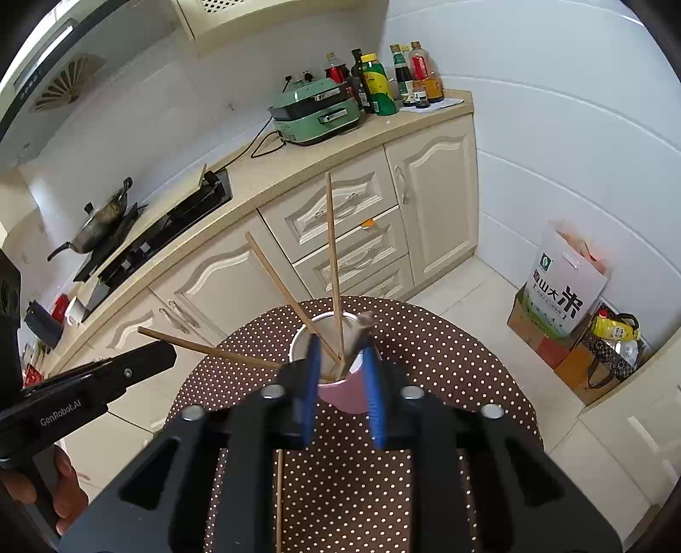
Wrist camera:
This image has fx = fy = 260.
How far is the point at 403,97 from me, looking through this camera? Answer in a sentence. The point at 403,97 is at a depth of 76.3 centimetres.
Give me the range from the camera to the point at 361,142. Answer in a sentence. The camera sees the point at 361,142 at a depth of 64.4 centimetres.
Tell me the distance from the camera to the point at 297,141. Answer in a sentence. From the look of it, the point at 297,141 is 74.2 centimetres from the camera.
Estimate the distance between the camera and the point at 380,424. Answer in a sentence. The point at 380,424 sits 6.8 centimetres from the camera.
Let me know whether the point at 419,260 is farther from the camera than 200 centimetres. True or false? false
